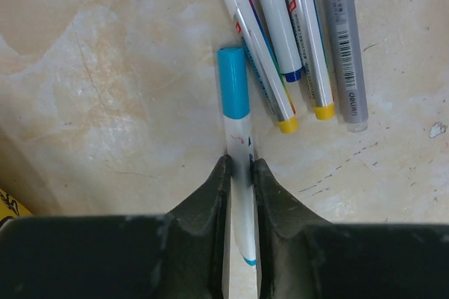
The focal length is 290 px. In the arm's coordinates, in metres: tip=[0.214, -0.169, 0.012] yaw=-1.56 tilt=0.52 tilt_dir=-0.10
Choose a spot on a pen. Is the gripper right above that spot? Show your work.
Pen: at (237, 136)
Going straight down, the gripper lands at: (244, 162)
Gap right in the image ≈ -0.003 m
Gap up in the image ≈ 0.019 m
Image right, in the arm's axes = (cos(yaw), sin(yaw)) = (cos(-1.56), sin(-1.56)) = (0.011, -1.000)
Image up, in the arm's axes = (-sin(yaw), cos(yaw)) = (1.000, 0.011)
Move = gap right × image right + gap up × image up = -0.003 × (0.011, -1.000) + 0.019 × (1.000, 0.011) = (0.019, 0.003) m
Goal = tip + move = (0.214, -0.169) + (0.019, 0.003) = (0.233, -0.166) m
Distance to move = √(0.019² + 0.003²) = 0.019 m
Lined up (within 0.02 m)? 0.019 < 0.02, so yes
